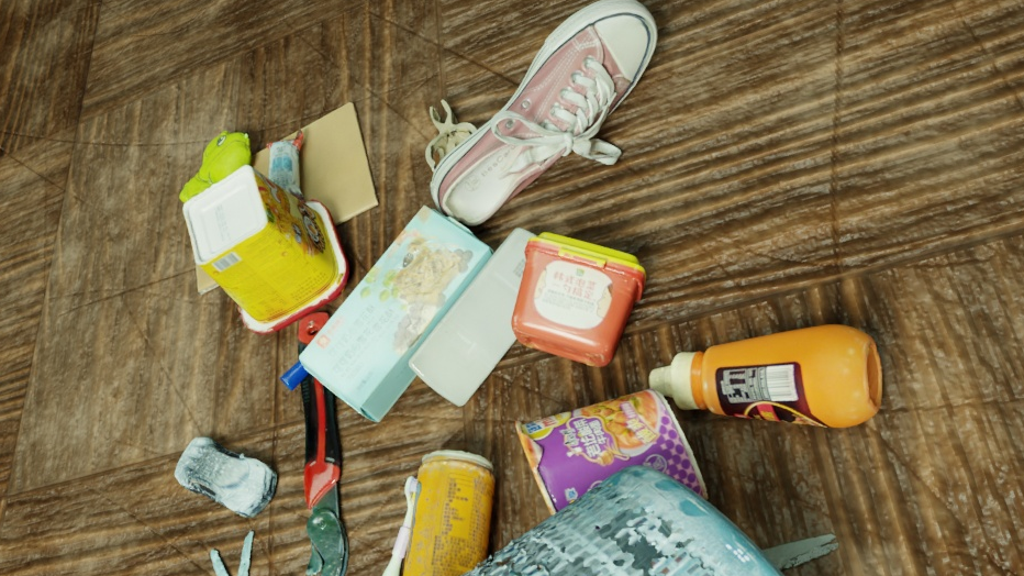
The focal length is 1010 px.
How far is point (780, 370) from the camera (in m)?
0.65
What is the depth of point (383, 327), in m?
0.82
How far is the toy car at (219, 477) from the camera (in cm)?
87.2
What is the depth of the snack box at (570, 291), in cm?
75.8
